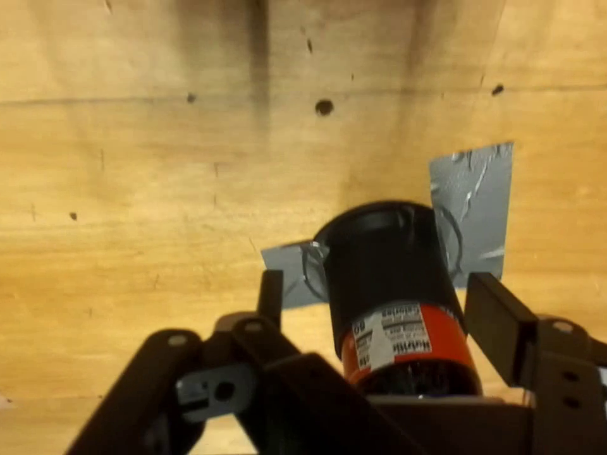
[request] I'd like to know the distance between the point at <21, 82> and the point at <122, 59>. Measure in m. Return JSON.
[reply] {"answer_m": 0.054}
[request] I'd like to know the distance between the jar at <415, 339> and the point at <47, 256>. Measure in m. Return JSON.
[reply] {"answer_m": 0.248}
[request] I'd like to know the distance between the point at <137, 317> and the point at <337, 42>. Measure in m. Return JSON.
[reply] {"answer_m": 0.257}
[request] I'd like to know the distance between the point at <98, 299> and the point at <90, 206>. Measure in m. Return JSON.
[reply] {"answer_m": 0.091}
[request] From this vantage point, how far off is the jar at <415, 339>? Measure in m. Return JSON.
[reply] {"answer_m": 0.238}
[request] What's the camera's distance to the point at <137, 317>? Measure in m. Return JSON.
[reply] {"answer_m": 0.363}
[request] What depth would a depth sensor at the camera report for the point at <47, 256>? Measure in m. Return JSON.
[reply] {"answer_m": 0.314}
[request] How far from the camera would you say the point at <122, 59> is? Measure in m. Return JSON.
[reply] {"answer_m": 0.225}
